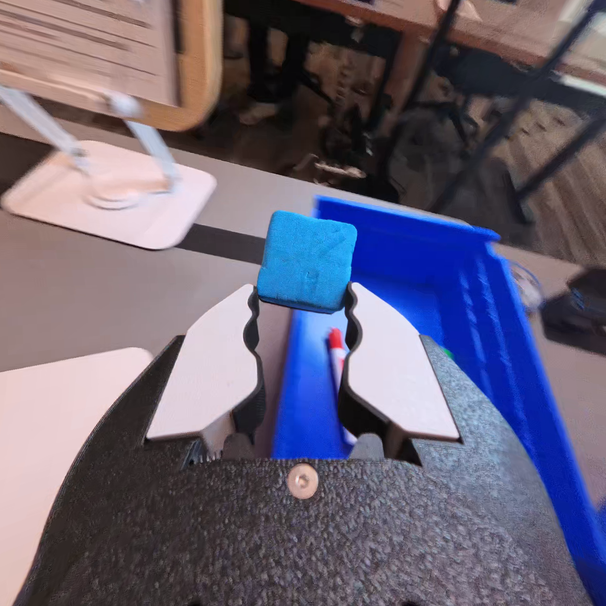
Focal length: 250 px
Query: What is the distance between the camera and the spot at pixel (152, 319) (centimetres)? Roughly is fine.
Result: That's 29 centimetres.
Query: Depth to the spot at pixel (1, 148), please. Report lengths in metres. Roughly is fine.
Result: That's 0.37 metres.
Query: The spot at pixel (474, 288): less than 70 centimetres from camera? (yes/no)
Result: yes
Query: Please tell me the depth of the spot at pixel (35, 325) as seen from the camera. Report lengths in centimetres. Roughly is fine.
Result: It's roughly 27 centimetres from the lens.
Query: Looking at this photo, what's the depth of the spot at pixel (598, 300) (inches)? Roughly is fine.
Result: About 15 inches.
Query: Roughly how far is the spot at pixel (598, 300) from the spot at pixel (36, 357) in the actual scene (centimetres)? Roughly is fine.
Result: ~72 centimetres
